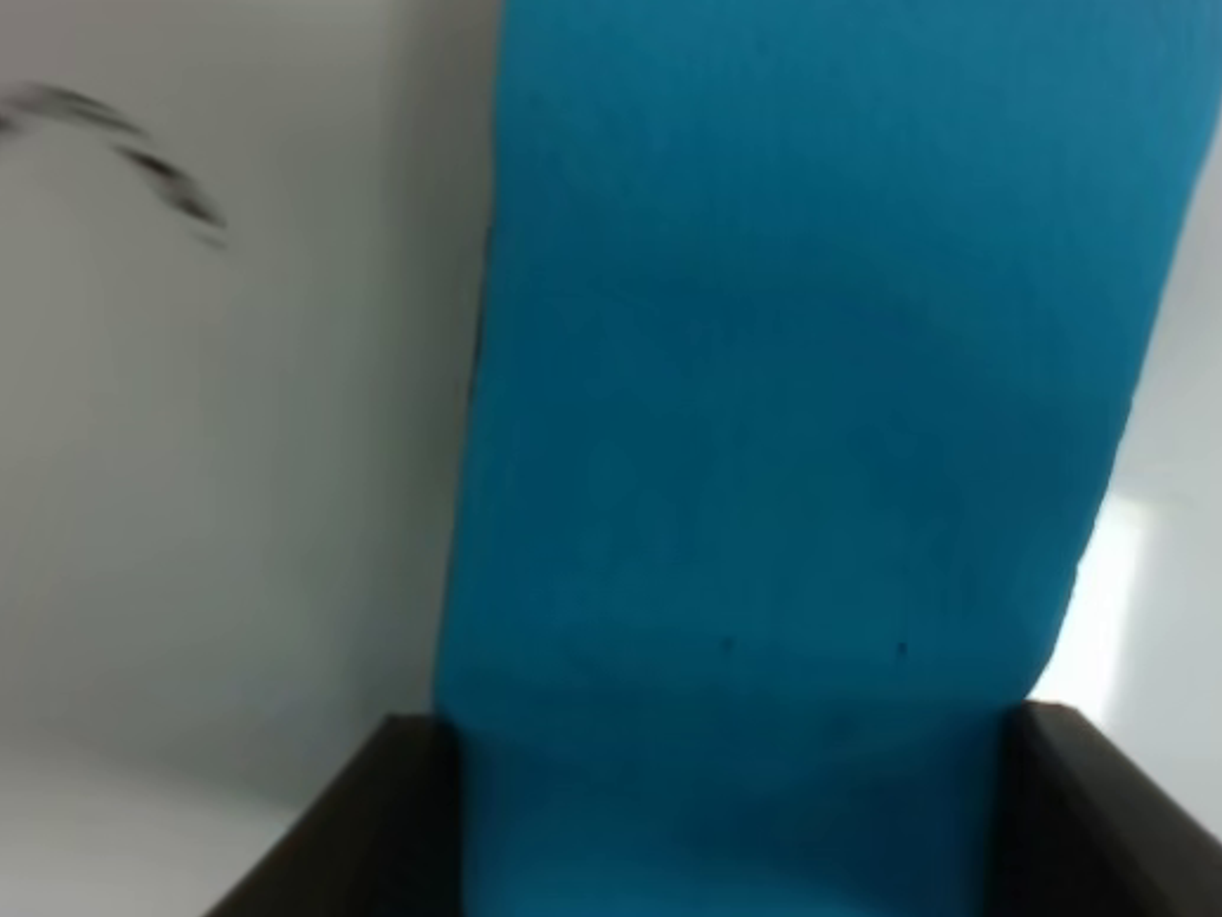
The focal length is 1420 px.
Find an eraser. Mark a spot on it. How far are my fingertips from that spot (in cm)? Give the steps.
Where the fingertips would meet: pixel (730, 865), depth ≈ 12.0 cm
Eraser: pixel (847, 395), depth ≈ 10.8 cm
Forward = object depth − fingertip depth = 10.8 − 12.0 = -1.2 cm
Right of the fingertips ≈ 0.8 cm
Down from the fingertips ≈ -3.9 cm
Distance = √(forward² + right² + down²) = √((-1.2)² + 0.8² + (-3.9)²) = 4.2 cm
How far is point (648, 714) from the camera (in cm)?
11.5
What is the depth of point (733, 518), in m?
0.11
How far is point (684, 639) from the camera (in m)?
0.11
